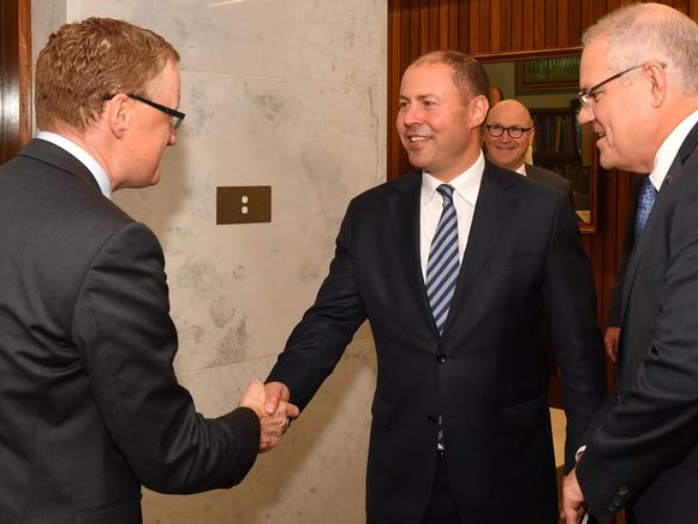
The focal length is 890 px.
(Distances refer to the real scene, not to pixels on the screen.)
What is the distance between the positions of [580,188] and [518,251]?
15.3 ft

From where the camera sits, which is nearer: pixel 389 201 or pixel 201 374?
pixel 389 201

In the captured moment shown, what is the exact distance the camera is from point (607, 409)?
90.0 inches

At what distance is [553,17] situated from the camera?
281 inches

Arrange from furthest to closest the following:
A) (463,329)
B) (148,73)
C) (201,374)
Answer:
(201,374)
(463,329)
(148,73)

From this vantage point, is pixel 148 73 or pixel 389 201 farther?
pixel 389 201

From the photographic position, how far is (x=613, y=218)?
6.92 m

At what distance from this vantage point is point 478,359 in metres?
2.56

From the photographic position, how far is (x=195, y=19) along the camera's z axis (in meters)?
3.20

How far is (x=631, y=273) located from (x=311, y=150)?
1829 millimetres

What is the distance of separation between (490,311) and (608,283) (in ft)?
15.5

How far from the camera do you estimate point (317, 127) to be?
3.68 meters

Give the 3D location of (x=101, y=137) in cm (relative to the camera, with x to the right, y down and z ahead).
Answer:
(-53, -27, 190)

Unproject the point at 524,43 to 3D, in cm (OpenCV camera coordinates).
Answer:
(144, -179, 732)

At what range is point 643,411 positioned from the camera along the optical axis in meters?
1.89

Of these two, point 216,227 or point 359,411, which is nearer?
point 216,227

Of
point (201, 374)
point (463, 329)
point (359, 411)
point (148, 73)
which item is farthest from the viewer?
point (359, 411)

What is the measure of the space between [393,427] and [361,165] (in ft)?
4.96

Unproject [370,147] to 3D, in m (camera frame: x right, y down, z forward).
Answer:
(0.09, -0.50, 3.90)

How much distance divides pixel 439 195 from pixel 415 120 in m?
0.25

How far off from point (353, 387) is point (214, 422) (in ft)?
6.05

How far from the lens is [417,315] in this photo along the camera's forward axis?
8.56 ft

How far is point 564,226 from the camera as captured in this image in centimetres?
265
